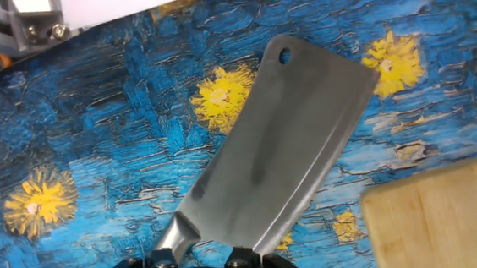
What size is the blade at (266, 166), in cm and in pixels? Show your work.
Actual size ≈ 16.5 cm
Opposite edges: (224, 243), (329, 53)
Apparent size = √((329 - 224)² + (243 - 53)²) = 217 px
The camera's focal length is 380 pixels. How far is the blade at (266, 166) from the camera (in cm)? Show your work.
Depth = focal length · actual size / apparent size = 380 · 16.5 / 217 = 28.9 cm
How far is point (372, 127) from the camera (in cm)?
28.8
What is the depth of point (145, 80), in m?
0.30
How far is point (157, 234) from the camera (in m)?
0.30
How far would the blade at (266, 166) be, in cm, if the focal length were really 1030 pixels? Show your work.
Depth = focal length · actual size / apparent size = 1030 · 16.5 / 217 = 78.3 cm
